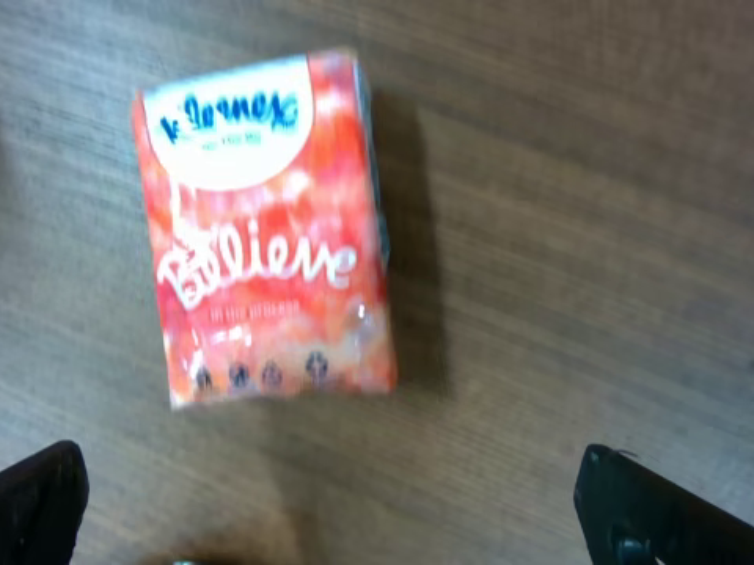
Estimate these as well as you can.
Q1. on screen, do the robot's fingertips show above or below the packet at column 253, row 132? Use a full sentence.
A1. The robot's fingertips appear below the packet at column 253, row 132 in the image.

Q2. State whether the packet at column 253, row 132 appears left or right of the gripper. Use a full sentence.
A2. The lateral correction needed for the packet at column 253, row 132 is to the left.

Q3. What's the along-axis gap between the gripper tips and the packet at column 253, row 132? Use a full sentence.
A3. The axial distance from the jaws to the packet at column 253, row 132 is 3.8 cm.

